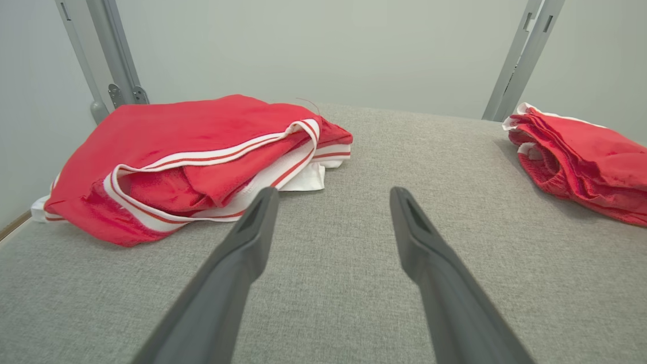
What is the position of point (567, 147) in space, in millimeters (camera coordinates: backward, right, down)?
(-254, 227, -32)

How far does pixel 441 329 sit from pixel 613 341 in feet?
0.672

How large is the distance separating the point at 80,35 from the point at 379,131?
0.720 metres

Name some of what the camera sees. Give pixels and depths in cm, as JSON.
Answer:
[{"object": "folded garment", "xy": [600, 161], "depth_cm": 24.5}]

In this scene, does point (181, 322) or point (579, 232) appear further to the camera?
point (579, 232)

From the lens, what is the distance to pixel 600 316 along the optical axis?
0.599ft

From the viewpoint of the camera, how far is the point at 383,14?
63.7 centimetres

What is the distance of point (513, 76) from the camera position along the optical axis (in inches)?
27.09

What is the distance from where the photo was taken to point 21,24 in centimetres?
47.4

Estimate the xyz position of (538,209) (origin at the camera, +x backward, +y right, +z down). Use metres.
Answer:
(-0.258, 0.201, 0.026)

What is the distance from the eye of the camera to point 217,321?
0.063 metres

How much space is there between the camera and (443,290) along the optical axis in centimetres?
6.8

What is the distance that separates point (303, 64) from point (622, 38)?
753 millimetres

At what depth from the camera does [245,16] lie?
0.662 m

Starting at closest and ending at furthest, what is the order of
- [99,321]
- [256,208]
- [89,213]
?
[256,208] < [99,321] < [89,213]

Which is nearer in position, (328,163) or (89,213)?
(89,213)

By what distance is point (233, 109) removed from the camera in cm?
31.5

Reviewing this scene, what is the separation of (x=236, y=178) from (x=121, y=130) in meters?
0.139
